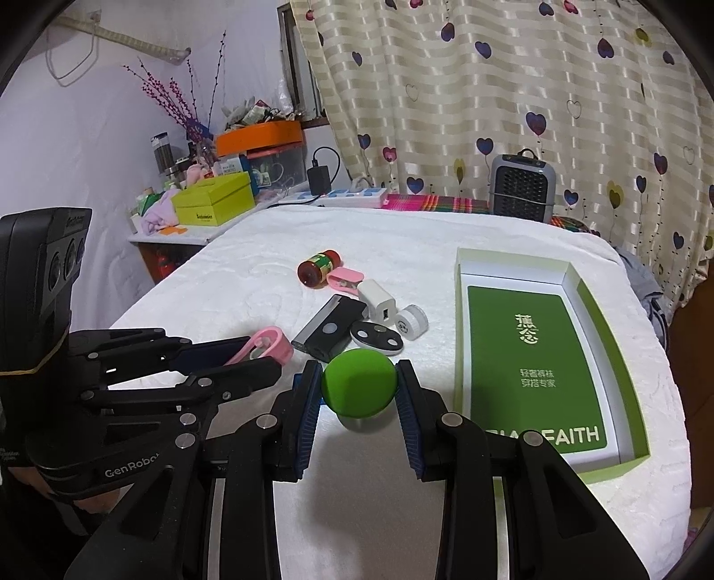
### Find the difference in distance from the camera, the heart-patterned curtain seen at (491, 89) versus the spot at (348, 323). Answer in m. Answer in a sentence.
Depth difference is 0.219 metres.

### Assess if the spot at (421, 431) is at a larger distance from the camera than the round green-capped lid seen at (359, 389).
no

### Could you estimate how far the spot at (213, 449) is from the camera in m? Tell me briefly.
Around 0.064 metres.

### distance the heart-patterned curtain seen at (491, 89) and the round green-capped lid seen at (359, 389)
Answer in m. Tell me briefly.
About 0.724 metres, straight-line.

### How far back from the lens is the spot at (165, 225) in m? Tell me briefly.
0.747 metres, roughly.

### depth from camera for the spot at (466, 322)
Answer in m. Tell me briefly.
Depth: 0.238 metres.

### Please tell me the depth of the spot at (409, 310) as seen from the camera. Answer in m. Answer in a sentence.
The spot at (409, 310) sits about 0.232 metres away.

